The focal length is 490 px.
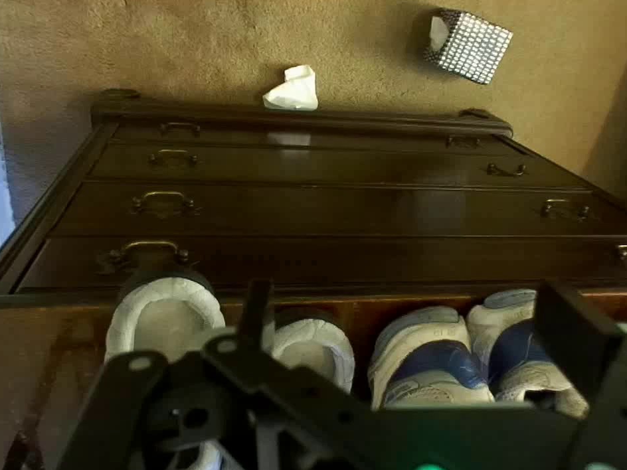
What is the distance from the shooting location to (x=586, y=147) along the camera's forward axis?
4.302ft

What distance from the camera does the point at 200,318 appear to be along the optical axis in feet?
1.23

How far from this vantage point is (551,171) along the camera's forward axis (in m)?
0.91

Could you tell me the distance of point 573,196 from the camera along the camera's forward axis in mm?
789

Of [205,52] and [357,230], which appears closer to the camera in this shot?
[357,230]

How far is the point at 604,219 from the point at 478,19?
1.709 feet

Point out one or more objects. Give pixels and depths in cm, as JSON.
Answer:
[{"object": "tissue box", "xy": [470, 48], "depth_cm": 102.4}]

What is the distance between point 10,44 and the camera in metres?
1.00

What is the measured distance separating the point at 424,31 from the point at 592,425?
3.806 feet

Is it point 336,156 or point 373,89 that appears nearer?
point 336,156

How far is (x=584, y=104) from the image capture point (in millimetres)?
1254

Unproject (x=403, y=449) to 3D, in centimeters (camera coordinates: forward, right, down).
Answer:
(7.4, 1.4, 3.3)

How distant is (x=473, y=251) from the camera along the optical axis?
557mm

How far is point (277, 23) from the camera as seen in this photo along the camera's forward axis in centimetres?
105.3

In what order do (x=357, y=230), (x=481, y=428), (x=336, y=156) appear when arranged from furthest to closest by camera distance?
(x=336, y=156)
(x=357, y=230)
(x=481, y=428)

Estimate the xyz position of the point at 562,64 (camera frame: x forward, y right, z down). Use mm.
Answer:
(1196, 612, -418)

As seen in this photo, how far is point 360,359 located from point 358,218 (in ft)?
0.69

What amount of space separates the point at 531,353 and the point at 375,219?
27.3 cm
